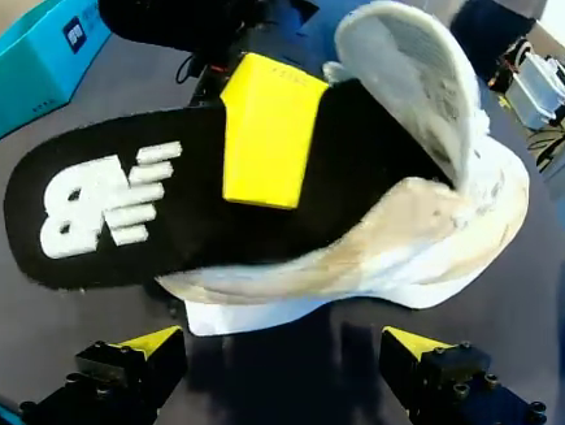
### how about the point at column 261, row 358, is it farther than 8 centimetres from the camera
yes

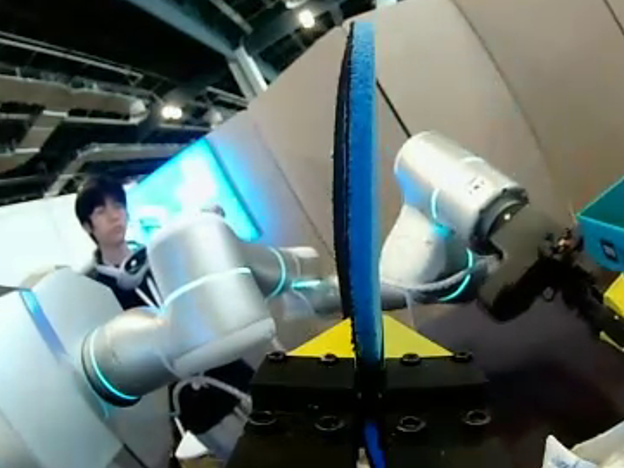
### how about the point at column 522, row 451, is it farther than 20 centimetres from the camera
yes

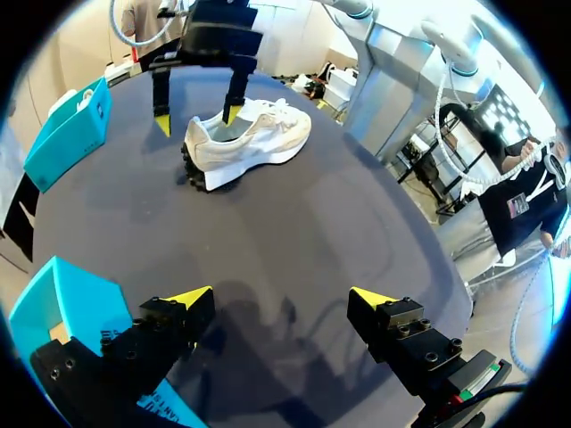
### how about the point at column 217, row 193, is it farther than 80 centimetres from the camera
no

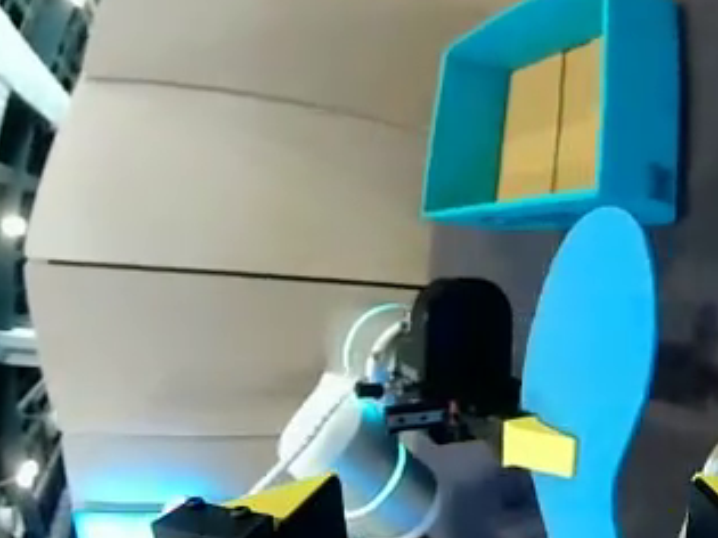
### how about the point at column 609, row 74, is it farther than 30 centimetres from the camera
yes

